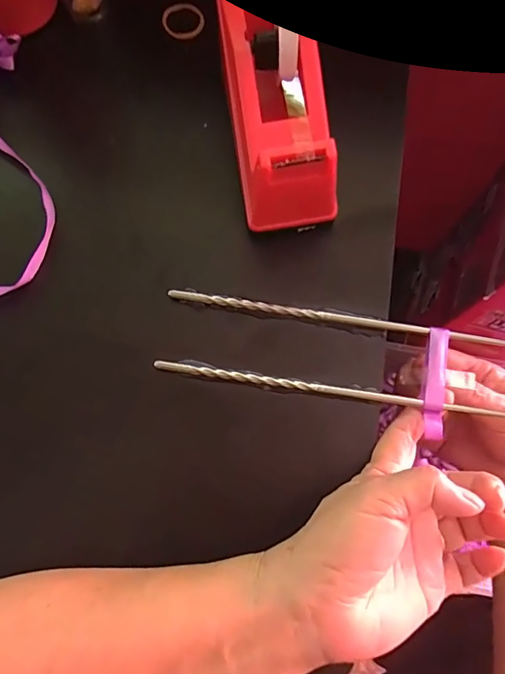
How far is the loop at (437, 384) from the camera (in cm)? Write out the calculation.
Opposite edges: (438, 328), (429, 441)
Real size: about 7.0 cm
Size in the image = sqrt((438 - 429)^2 + (441 - 328)^2) = 113 px
Focal length: about 460 px
Depth = focal length * real size / size in the image = 460 * 7.0 / 113 = 28.5 cm
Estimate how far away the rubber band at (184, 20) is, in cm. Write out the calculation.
Opposite edges: (161, 21), (205, 21)
Real size: about 3.6 cm
Size in the image = 205 - 161 = 44 px
Depth = focal length * real size / size in the image = 460 * 3.6 / 44 = 37.6 cm
